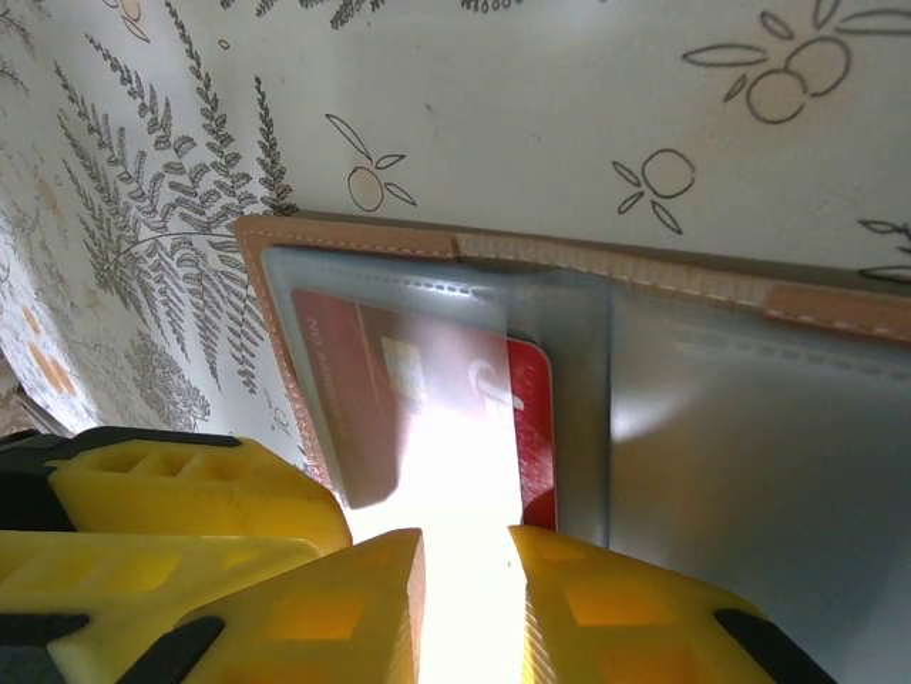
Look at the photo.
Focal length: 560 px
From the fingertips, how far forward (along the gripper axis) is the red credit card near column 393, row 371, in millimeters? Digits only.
17
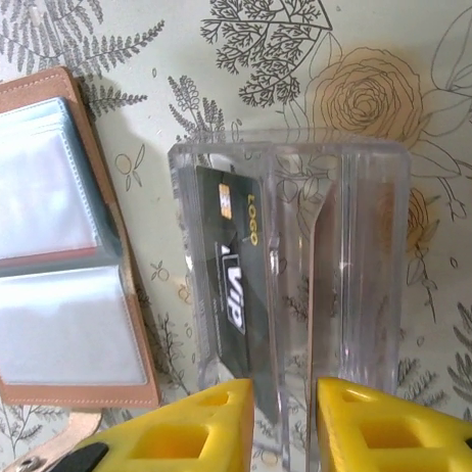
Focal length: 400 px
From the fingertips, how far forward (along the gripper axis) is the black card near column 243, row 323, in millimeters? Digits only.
53
